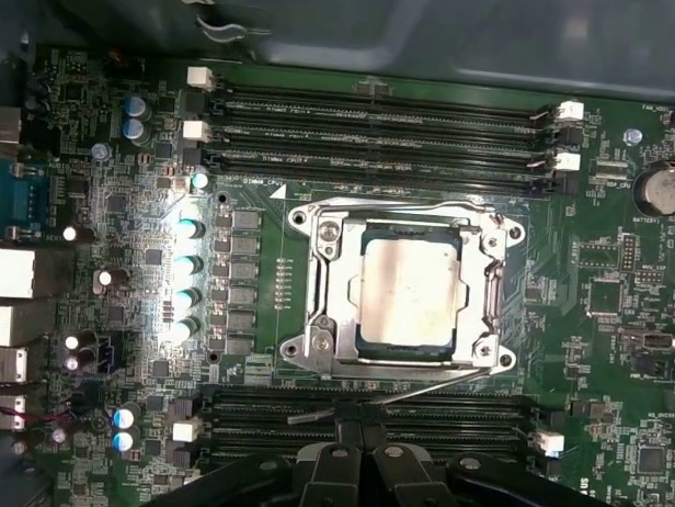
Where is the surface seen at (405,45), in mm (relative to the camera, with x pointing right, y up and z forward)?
(26, 80, 166)

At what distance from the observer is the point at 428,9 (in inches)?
5.47

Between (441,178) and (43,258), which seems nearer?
(43,258)

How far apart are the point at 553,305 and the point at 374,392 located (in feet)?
0.297

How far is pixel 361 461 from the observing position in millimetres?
110

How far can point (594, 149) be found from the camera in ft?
0.646

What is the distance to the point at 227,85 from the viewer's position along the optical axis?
176mm

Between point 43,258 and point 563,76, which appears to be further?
point 563,76

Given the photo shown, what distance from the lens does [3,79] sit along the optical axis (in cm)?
16.5

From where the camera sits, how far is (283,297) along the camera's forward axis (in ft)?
0.610

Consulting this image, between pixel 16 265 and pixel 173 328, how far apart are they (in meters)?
0.059

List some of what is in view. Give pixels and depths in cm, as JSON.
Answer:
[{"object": "cpu", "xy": [408, 284], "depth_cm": 18.2}]

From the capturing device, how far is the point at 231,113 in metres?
0.177

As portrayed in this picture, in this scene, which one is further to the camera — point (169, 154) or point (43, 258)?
point (169, 154)

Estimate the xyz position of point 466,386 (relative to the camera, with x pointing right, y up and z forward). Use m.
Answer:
(0.057, -0.059, 0.193)

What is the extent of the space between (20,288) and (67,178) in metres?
0.052

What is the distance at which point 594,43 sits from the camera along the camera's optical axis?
0.503 feet

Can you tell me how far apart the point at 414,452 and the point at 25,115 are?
17.4 cm
